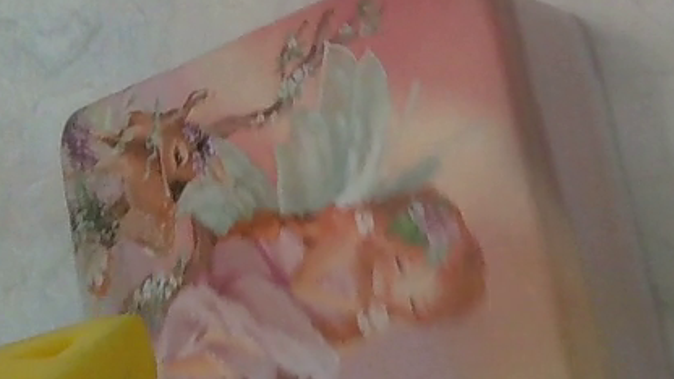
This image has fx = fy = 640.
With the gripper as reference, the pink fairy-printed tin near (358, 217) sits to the left.
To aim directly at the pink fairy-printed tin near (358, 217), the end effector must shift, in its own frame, down.
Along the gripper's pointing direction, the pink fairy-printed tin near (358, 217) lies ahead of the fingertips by 0.066 m.
